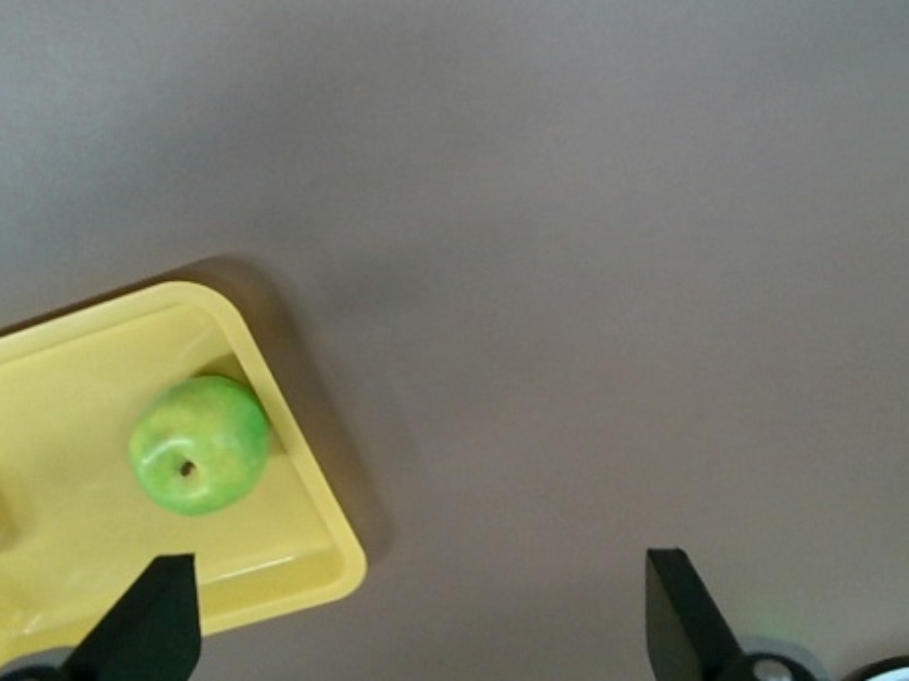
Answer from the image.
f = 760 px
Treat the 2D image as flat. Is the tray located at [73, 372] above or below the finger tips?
above

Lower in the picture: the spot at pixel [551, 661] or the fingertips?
the spot at pixel [551, 661]

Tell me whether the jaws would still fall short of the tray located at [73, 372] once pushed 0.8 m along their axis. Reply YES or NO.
NO

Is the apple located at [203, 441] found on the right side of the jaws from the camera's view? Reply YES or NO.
NO

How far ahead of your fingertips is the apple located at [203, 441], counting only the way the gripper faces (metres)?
0.275 m

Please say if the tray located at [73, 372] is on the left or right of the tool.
left

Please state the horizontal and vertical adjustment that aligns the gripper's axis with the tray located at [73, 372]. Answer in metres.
0.247 m to the left / 0.034 m down

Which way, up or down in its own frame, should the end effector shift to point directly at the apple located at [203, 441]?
down

